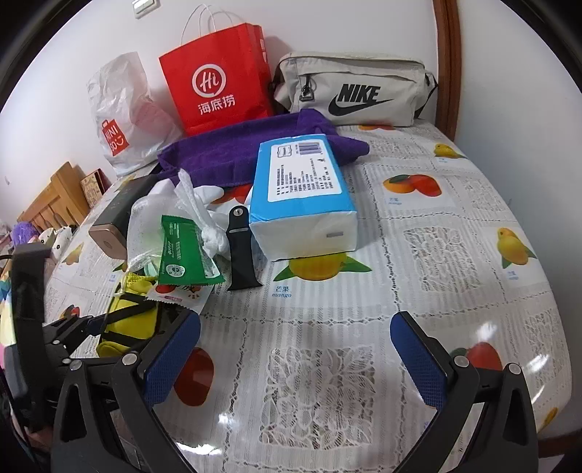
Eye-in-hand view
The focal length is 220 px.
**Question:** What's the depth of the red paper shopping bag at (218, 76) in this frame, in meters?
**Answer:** ~0.367m.

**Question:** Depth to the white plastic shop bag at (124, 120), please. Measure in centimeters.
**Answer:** ~34.7cm.

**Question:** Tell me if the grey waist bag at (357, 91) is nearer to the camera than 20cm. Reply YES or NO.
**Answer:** NO.

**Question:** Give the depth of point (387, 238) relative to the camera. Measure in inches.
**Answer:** ~8.5in.

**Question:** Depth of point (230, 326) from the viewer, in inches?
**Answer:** ~7.0in.

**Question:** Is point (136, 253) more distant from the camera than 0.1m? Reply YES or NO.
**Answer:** YES.

